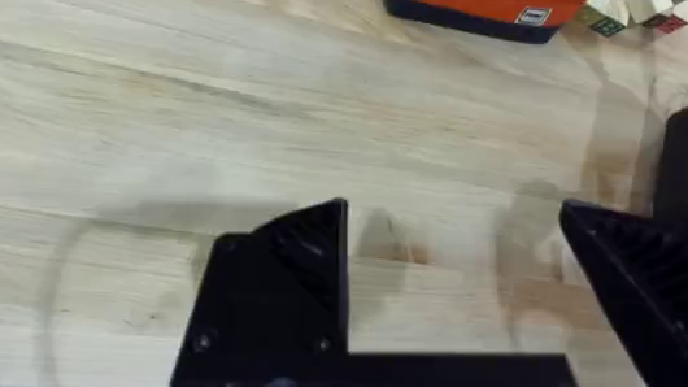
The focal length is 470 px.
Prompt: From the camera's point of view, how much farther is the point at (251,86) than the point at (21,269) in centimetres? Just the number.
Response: 7.2

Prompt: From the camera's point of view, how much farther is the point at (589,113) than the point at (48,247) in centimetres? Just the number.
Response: 17.5

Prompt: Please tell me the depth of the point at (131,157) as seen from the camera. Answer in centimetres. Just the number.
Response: 41.5

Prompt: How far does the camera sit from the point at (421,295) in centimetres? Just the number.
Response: 47.4

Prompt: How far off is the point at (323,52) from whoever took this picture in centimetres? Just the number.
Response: 47.9

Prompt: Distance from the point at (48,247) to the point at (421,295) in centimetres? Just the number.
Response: 33.5

